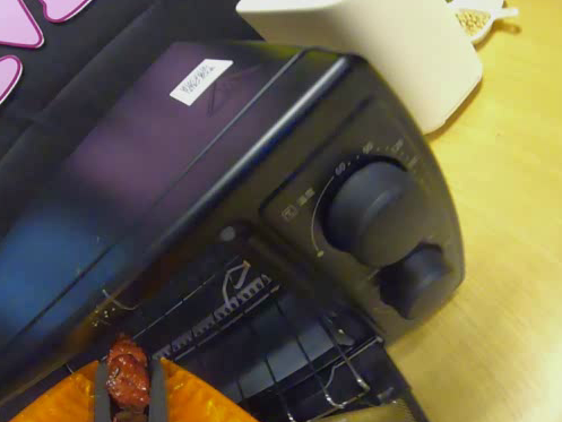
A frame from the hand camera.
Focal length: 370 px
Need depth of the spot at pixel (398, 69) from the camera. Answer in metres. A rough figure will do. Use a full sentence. Measured from the camera, the spot at pixel (398, 69) is 0.26 m away.
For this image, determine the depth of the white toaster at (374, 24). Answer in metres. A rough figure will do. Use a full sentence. From the viewpoint of this photo, the white toaster at (374, 24) is 0.23 m away.
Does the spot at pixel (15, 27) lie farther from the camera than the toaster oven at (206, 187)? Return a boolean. true
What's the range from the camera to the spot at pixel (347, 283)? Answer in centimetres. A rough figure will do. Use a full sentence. Looking through the camera, the spot at pixel (347, 283) is about 15 cm away.
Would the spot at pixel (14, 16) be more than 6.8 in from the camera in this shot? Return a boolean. true
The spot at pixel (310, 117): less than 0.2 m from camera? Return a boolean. true
